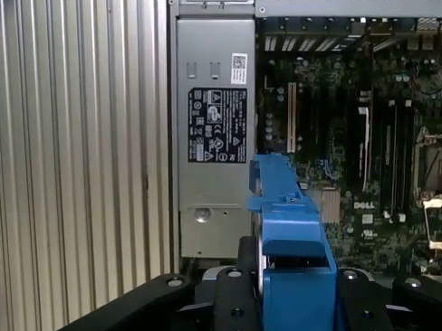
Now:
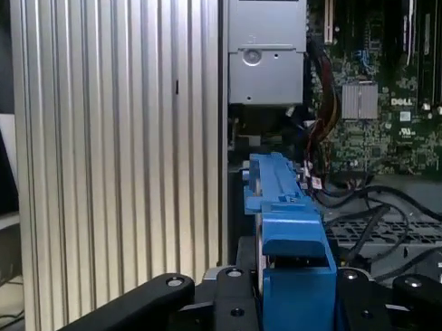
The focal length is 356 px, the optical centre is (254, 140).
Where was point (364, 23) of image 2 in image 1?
[327, 130]
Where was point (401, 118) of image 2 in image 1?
[363, 221]
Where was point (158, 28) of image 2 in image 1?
[127, 129]
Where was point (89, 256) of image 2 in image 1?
out of view
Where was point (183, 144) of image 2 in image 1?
[153, 239]
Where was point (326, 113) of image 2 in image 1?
hidden
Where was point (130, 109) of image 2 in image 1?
[102, 206]
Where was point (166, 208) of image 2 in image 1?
hidden
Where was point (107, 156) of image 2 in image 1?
[80, 250]
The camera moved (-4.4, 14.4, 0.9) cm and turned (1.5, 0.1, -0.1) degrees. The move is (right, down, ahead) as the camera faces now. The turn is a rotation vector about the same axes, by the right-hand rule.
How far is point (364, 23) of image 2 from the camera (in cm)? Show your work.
Same point in image 1: (327, 130)
Lens distortion: small
Without the rotation = (327, 130) rotated by (-1.5, -0.1, 0.1) degrees = (326, 139)
Shift in y = 139 - 23 = 116 px
Pixels from centre = 139 - 140 = -1 px
Depth = (focal length · move down - pixels from centre · move ahead) / shift = (356 · 14.4 - (-1) · 0.9) / 116 = (5126.4 - (-0.9)) / 116 = 5127.3 / 116 = 44.2 cm
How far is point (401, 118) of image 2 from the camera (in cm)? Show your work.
Same point in image 1: (363, 221)
Lens distortion: small
Without the rotation = (363, 221) rotated by (-1.5, -0.1, 0.1) degrees = (363, 231)
Shift in y = 231 - 118 = 113 px
Pixels from centre = 231 - 140 = 91 px
Depth = (focal length · move down - pixels from centre · move ahead) / shift = (356 · 14.4 - 91 · 0.9) / 113 = (5126.4 - 81.9) / 113 = 5044.5 / 113 = 44.6 cm
